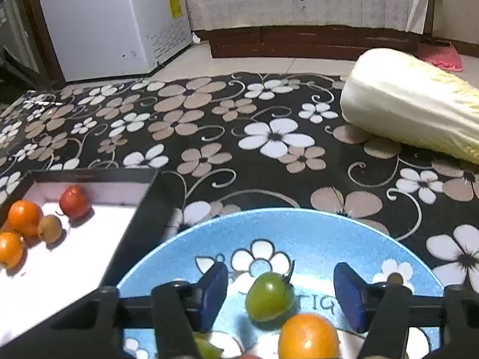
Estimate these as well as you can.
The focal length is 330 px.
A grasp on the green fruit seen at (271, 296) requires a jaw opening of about 27 millimeters.
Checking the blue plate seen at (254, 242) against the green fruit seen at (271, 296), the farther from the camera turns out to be the blue plate.
